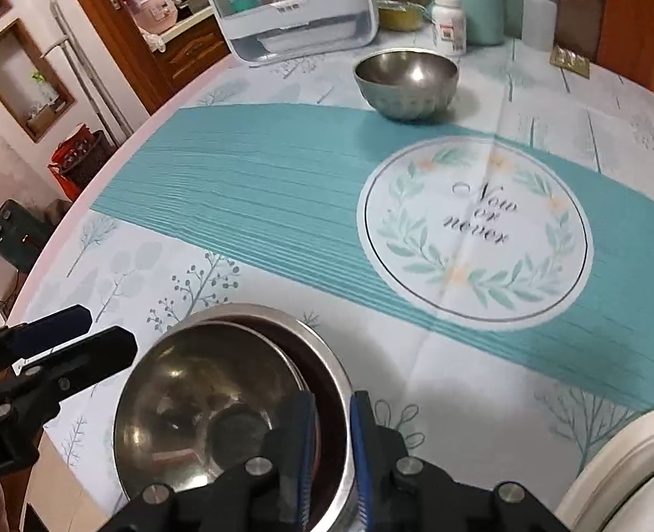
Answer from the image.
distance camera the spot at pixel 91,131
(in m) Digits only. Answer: 1.182
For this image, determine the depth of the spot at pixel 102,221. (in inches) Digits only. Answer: 14.9
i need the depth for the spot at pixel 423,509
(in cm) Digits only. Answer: 5.7
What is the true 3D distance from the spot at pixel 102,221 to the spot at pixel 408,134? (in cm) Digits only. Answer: 39.3
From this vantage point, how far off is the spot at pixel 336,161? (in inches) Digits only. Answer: 12.6
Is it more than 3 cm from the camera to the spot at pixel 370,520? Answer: yes
